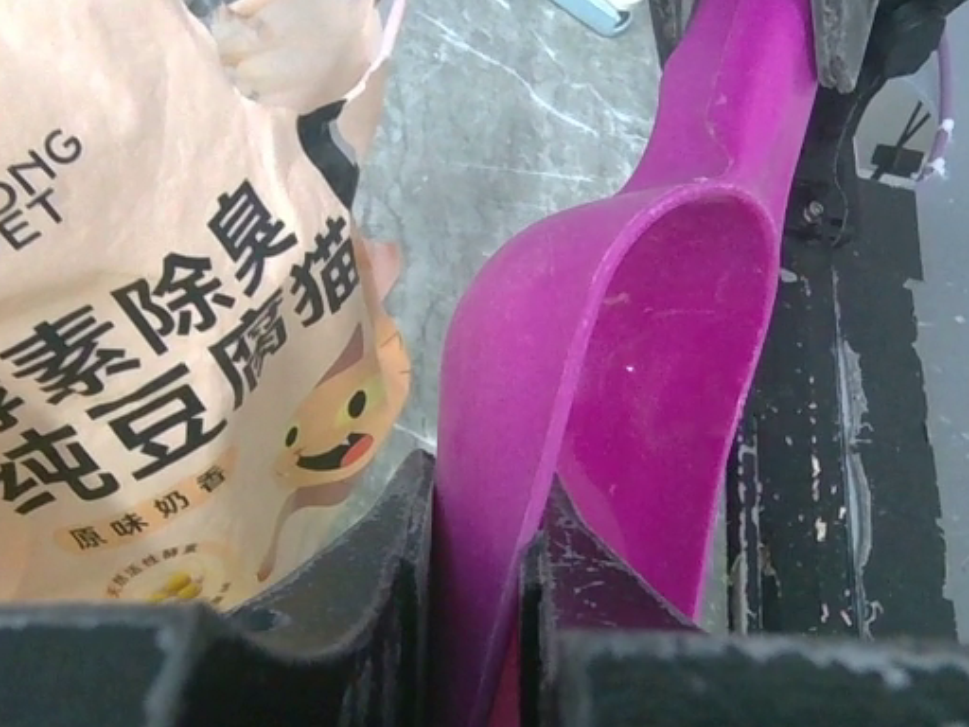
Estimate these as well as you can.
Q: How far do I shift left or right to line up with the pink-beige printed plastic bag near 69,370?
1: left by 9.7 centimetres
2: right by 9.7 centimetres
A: 1
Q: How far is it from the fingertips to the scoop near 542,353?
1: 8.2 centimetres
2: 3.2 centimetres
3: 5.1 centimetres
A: 3
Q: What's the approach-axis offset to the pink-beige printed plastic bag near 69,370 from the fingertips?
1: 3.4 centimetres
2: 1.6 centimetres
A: 1
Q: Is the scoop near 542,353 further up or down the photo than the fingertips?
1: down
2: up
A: 2
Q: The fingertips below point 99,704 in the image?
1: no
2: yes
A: 1
